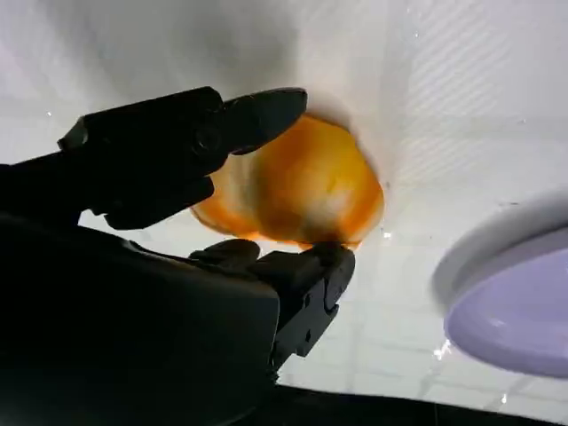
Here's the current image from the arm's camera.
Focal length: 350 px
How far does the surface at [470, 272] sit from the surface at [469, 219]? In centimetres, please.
roughly 4.6 centimetres
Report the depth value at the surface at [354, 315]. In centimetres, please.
It's 29.7 centimetres away.
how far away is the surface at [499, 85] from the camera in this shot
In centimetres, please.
13.2 centimetres from the camera.
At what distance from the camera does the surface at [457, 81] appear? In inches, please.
About 5.2 inches.
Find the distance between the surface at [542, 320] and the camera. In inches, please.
9.9 inches from the camera.
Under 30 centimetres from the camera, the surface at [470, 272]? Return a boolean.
True
